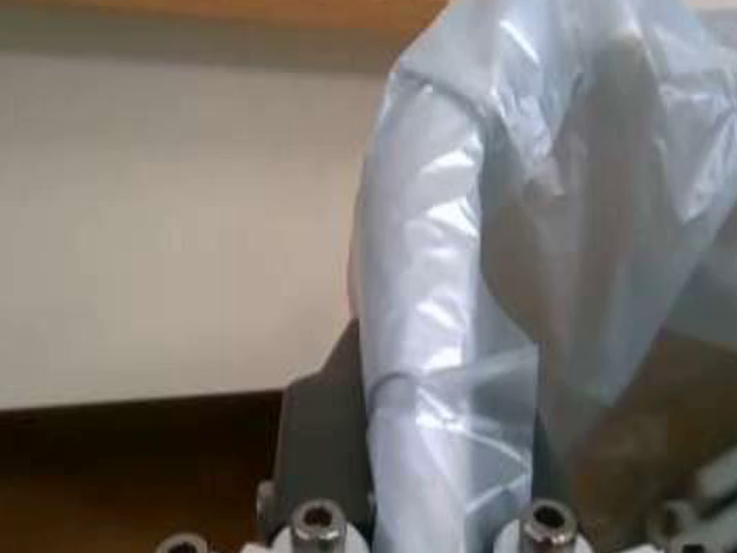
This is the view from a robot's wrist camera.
the point at (448, 203) depth value ... 0.117 meters
the point at (210, 122) depth from viewpoint ... 0.284 meters
range to the point at (418, 212) ... 0.117 meters
the point at (418, 212) / the point at (210, 122) distance ... 0.187 meters
the point at (246, 55) depth ... 0.276 meters
estimated depth of the point at (239, 166) ... 0.296 meters
foreground pick, the point at (137, 252) vs the point at (57, 66) ... the point at (57, 66)
spatial distance the point at (137, 252) to the point at (239, 166) ... 0.054 meters
